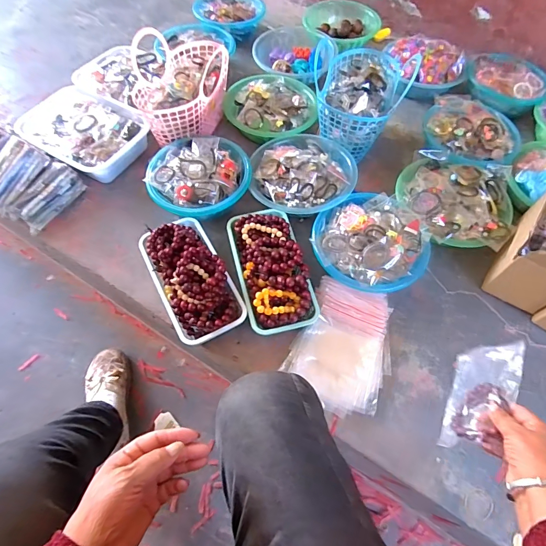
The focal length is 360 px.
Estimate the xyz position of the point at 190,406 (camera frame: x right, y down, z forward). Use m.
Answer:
(-0.186, 0.302, 0.814)

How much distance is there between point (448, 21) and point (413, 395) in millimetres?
1139

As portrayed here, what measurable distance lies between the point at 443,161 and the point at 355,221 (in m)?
0.278

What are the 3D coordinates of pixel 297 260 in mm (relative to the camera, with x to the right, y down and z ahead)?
(45, -22, 656)

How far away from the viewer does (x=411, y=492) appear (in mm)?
591

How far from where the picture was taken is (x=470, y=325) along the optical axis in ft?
2.316

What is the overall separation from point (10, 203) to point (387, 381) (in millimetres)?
836

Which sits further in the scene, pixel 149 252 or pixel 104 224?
pixel 104 224

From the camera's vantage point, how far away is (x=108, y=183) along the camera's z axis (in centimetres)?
85.4

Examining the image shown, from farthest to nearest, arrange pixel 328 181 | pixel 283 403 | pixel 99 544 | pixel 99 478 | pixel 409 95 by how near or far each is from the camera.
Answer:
pixel 409 95 → pixel 328 181 → pixel 283 403 → pixel 99 478 → pixel 99 544

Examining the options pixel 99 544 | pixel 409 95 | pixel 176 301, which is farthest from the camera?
pixel 409 95

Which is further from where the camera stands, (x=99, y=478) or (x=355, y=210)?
(x=355, y=210)

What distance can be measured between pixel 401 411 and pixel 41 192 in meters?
0.841

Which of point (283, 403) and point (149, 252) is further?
point (149, 252)

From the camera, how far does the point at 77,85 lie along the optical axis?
906 mm

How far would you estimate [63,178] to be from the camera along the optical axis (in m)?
0.787

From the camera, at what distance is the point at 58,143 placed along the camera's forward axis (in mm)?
830

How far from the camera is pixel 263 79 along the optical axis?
950 millimetres

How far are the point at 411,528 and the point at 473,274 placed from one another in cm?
52.2

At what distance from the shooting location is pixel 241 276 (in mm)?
694

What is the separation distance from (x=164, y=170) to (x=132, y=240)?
16.9 centimetres

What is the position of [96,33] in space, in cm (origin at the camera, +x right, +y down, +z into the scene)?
(-56.7, -76.9, 115.5)

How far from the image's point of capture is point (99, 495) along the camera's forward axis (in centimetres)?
31.4
